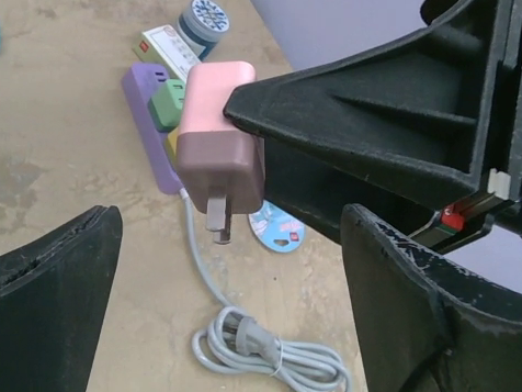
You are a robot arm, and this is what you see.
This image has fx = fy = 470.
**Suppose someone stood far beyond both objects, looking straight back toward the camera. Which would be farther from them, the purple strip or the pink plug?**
The pink plug

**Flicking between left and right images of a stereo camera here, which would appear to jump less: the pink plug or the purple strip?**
The purple strip

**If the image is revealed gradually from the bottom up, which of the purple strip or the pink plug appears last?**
The purple strip

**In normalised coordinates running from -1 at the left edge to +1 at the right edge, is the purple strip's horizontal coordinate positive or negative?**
Negative

